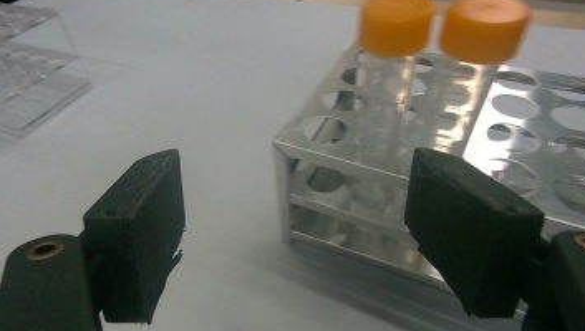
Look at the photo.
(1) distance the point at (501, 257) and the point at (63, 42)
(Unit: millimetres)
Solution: 477 millimetres
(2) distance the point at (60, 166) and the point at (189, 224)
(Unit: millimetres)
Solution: 120 millimetres
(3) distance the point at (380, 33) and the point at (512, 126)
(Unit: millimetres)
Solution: 85 millimetres
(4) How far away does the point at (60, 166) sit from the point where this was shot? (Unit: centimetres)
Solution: 25.2 centimetres
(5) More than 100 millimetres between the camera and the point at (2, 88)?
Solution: Yep
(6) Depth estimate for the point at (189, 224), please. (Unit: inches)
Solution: 8.4 inches
